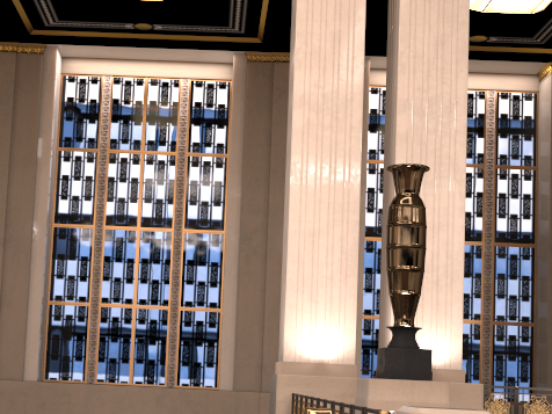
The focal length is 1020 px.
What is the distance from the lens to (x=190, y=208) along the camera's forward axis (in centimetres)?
1756

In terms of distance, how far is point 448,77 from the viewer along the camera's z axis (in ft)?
34.5

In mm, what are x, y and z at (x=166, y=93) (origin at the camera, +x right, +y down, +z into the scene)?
(-1916, -1972, 17868)

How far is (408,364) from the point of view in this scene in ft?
28.0

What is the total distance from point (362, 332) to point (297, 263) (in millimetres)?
7566

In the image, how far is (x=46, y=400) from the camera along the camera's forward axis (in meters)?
15.9

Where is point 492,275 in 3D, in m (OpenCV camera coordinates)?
(3.64, 1.18, 17.69)

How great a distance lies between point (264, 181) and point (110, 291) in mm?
3220

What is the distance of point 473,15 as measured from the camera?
1598cm

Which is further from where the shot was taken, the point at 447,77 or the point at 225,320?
the point at 225,320

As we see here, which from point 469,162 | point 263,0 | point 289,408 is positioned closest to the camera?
point 289,408

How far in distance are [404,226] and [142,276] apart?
363 inches

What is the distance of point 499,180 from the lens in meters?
18.0

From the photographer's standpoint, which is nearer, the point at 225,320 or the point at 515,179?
the point at 225,320

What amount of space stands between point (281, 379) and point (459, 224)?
2360mm

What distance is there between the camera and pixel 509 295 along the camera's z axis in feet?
58.0

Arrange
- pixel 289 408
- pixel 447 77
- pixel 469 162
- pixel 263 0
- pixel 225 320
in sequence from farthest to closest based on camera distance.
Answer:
pixel 469 162
pixel 225 320
pixel 263 0
pixel 447 77
pixel 289 408

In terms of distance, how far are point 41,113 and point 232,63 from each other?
3434mm

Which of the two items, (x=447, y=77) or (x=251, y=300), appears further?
(x=251, y=300)

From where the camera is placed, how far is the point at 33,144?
16.9 metres

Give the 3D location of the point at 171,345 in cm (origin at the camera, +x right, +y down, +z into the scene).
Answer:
(-177, 234, 1713)

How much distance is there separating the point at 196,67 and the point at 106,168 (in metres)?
2.37

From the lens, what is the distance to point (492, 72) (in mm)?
18239
